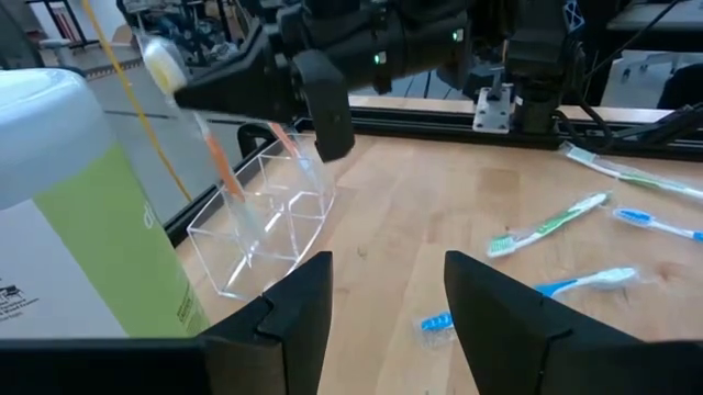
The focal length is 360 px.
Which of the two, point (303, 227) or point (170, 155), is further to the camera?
point (170, 155)

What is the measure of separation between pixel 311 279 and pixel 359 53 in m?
0.168

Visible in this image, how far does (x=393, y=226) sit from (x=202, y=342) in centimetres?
35.6

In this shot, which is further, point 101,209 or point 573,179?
point 573,179

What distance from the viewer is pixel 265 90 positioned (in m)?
0.219

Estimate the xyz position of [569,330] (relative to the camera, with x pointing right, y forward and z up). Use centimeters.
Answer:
(3.7, 6.0, -2.2)

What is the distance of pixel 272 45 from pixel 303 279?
171mm

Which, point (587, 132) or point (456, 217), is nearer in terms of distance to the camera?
point (456, 217)

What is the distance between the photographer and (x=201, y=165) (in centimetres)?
238.7

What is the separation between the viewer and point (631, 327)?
264mm

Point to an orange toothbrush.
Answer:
(220, 165)

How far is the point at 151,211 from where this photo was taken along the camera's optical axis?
198 millimetres

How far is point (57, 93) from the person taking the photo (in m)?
0.142

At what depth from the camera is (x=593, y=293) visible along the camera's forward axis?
29.2 centimetres

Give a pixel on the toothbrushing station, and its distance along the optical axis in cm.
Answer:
(266,222), 41.1 cm

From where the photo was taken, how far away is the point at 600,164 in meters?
0.443

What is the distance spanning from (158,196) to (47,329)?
2221 millimetres

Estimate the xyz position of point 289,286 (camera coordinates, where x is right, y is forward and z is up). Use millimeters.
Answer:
(-15, 79, -19)

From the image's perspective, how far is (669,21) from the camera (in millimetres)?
798
